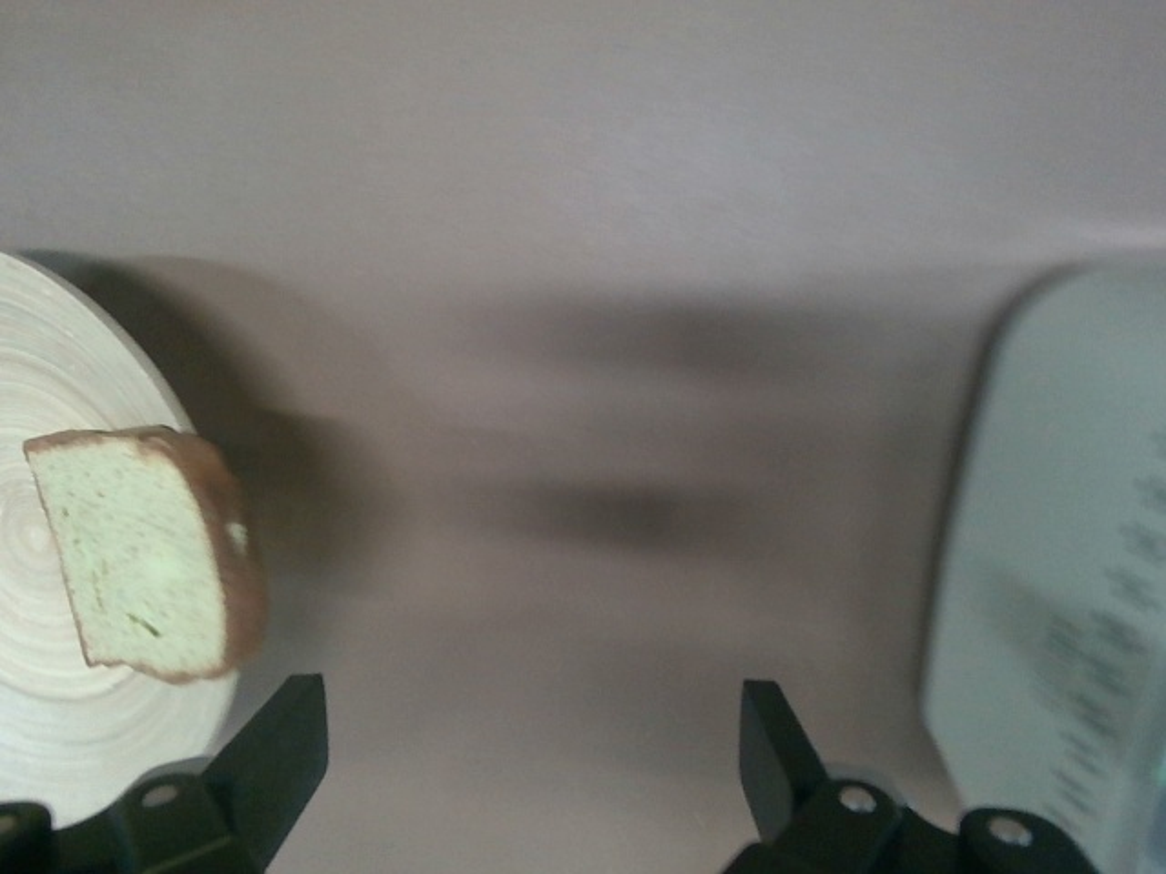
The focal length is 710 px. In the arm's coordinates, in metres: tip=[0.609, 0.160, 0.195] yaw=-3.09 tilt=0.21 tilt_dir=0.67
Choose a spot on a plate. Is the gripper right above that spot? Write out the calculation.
Plate: pixel (82, 729)
Going straight down, the gripper lands at: (630, 467)
Error right in the picture: about -0.329 m
Error up in the picture: about -0.169 m
Picture right, in the arm's axes = (cos(yaw), sin(yaw)) = (cos(-3.09), sin(-3.09)) = (-0.999, -0.052)
Picture up, in the arm's axes = (-sin(yaw), cos(yaw)) = (0.052, -0.999)
Move = error right * picture right + error up * picture up = -0.329 * (-0.999, -0.052) + (-0.169) * (0.052, -0.999) = (0.320, 0.186) m
Target = tip + move = (0.609, 0.160) + (0.320, 0.186) = (0.929, 0.346) m
Distance to move = sqrt(0.320^2 + 0.186^2) = 0.370 m
Lined up (within 0.02 m)? 0.370 >= 0.02, so no
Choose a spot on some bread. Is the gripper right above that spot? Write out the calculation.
Bread: pixel (143, 501)
Going straight down, the gripper lands at: (630, 467)
Error right in the picture: about -0.196 m
Error up in the picture: about 0.004 m
Picture right, in the arm's axes = (cos(yaw), sin(yaw)) = (cos(-3.09), sin(-3.09)) = (-0.999, -0.052)
Picture up, in the arm's axes = (-sin(yaw), cos(yaw)) = (0.052, -0.999)
Move = error right * picture right + error up * picture up = -0.196 * (-0.999, -0.052) + 0.004 * (0.052, -0.999) = (0.196, 0.006) m
Target = tip + move = (0.609, 0.160) + (0.196, 0.006) = (0.805, 0.166) m
Distance to move = sqrt(0.196^2 + 0.006^2) = 0.196 m
Lined up (within 0.02 m)? 0.196 >= 0.02, so no
